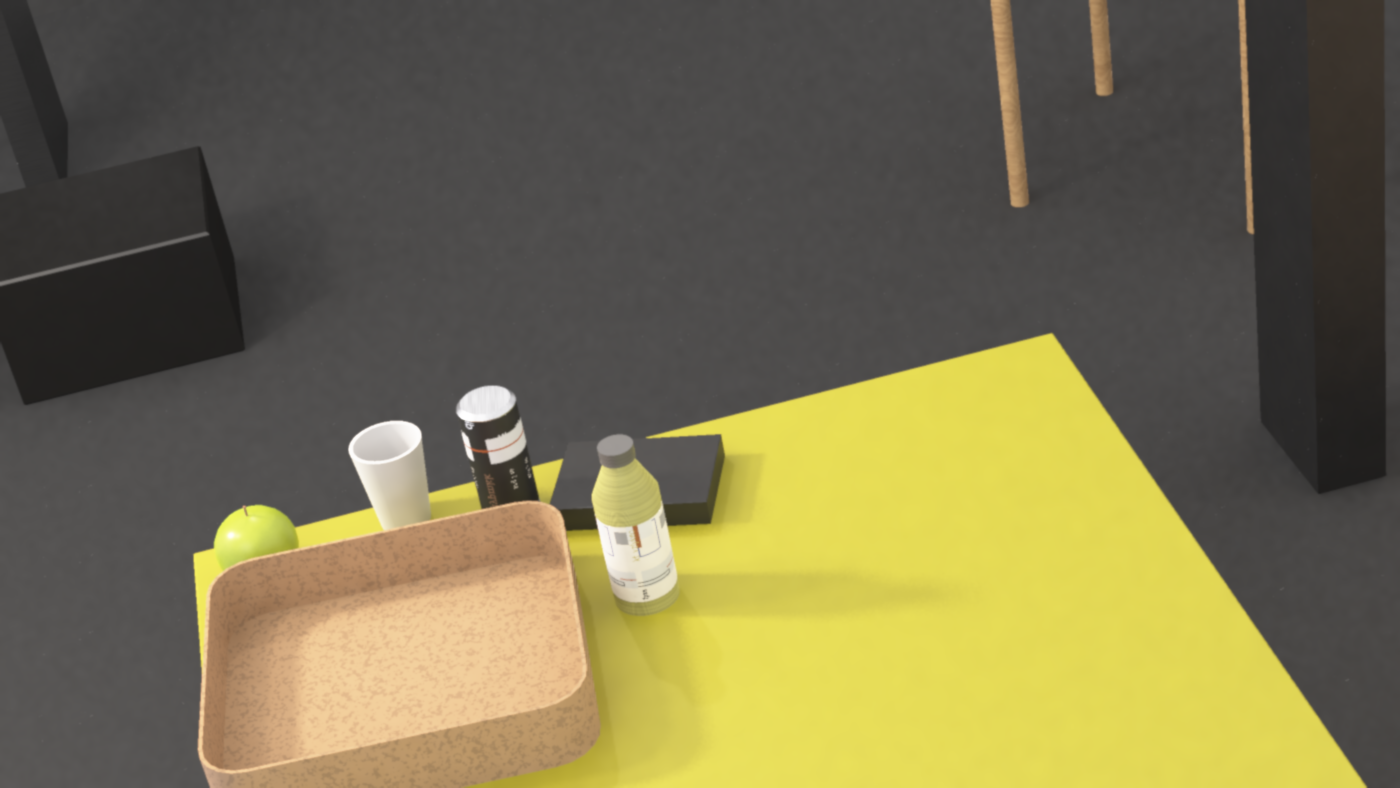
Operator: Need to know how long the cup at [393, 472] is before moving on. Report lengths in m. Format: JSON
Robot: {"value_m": 0.09}
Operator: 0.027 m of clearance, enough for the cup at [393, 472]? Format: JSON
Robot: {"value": false}
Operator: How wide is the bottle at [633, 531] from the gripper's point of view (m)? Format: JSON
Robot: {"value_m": 0.06}
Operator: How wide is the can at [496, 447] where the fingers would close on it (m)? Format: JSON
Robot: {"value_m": 0.05}
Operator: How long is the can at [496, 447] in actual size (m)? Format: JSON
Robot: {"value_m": 0.11}
